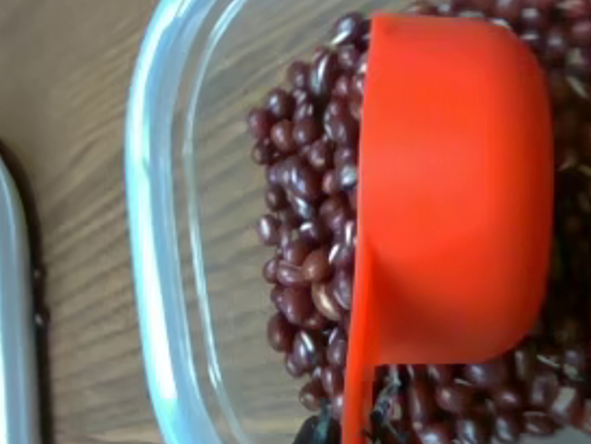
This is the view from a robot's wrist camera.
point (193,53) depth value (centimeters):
14.5
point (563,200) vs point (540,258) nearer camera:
point (540,258)
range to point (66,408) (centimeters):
30.8
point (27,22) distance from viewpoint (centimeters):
36.2
